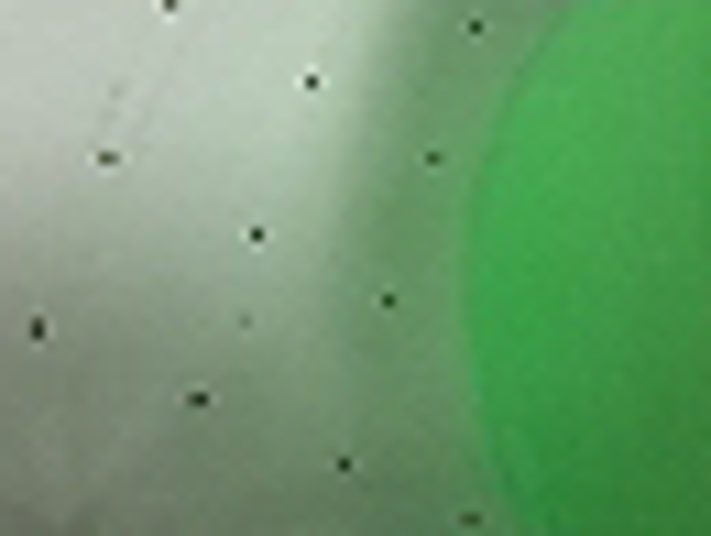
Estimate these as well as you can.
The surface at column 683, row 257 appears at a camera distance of 84 mm.
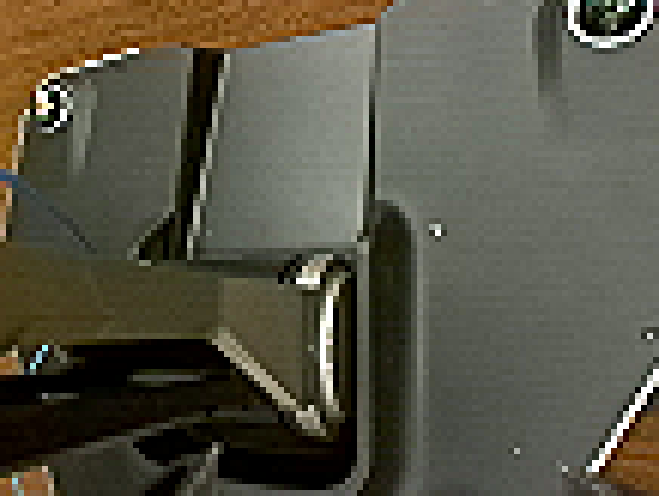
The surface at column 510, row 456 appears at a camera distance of 365 mm.
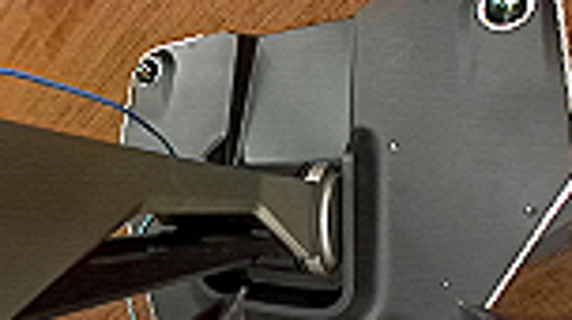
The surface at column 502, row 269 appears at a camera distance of 330 mm.
